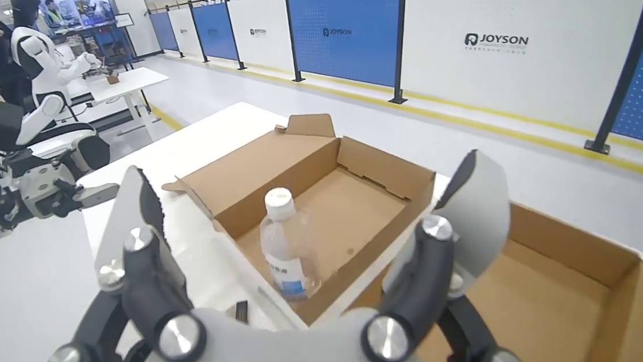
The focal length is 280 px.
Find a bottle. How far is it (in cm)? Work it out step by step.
Position in the image: (286, 235)
Edge pixels: (262, 249), (313, 239)
Span in pixels = sqrt((313 - 262)^2 + (249 - 239)^2) = 52 px
Real span: about 6.0 cm
Depth = focal length * real span / span in pixels = 280 * 6.0 / 52 = 32.3 cm
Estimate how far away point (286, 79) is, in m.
3.82
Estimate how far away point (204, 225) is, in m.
0.54
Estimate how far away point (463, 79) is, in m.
2.16
